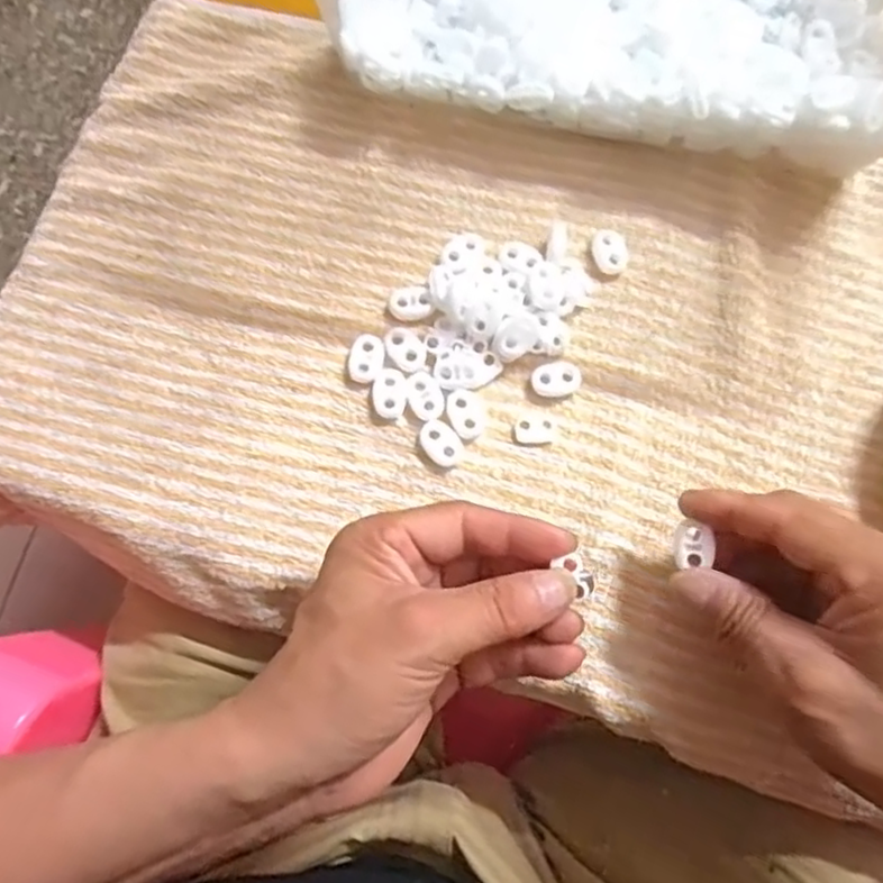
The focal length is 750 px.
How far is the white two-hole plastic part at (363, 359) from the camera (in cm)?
34.9
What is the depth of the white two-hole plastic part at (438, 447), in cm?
34.1
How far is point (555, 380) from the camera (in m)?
0.345
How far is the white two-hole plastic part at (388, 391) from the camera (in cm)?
34.2
